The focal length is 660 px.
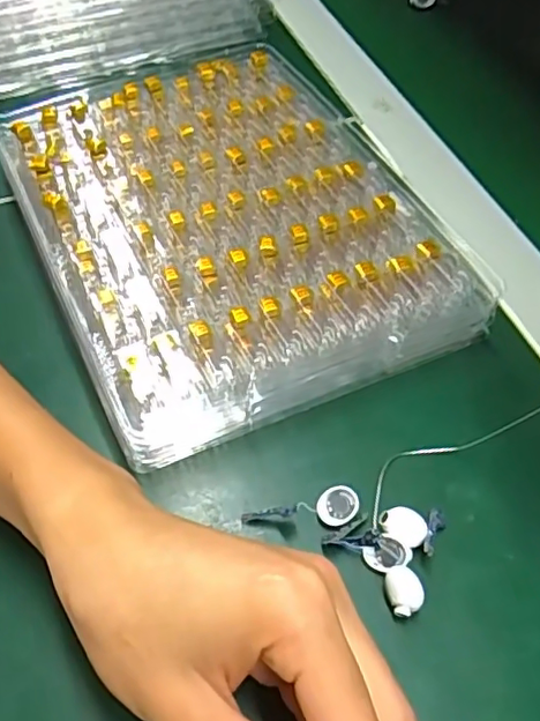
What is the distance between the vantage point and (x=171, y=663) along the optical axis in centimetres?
19.0

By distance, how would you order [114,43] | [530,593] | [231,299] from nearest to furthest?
1. [530,593]
2. [231,299]
3. [114,43]

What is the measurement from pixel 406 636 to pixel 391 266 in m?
0.174

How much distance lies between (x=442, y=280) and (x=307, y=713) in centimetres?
22.6

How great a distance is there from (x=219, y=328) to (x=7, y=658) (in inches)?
6.77

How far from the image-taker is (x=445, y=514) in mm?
294

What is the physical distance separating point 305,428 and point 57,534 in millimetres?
139

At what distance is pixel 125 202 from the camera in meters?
0.372

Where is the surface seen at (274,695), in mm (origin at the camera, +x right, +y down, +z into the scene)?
(1, 119, 227)

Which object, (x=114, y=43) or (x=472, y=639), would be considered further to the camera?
(x=114, y=43)

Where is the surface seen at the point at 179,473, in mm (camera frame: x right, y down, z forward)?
(-43, 53, 303)

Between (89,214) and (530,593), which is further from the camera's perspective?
(89,214)

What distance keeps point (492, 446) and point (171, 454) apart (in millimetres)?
147

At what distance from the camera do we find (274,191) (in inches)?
14.58

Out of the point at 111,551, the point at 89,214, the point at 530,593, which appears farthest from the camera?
the point at 89,214

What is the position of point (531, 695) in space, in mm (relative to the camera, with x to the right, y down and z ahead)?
(98, 127, 253)

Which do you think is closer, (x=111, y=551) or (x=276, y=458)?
(x=111, y=551)

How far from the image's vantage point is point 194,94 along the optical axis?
0.434 m

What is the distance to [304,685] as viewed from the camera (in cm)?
17.9

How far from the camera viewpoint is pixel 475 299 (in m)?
0.341

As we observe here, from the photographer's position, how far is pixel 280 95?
433 mm

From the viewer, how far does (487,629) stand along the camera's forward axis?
0.268 m
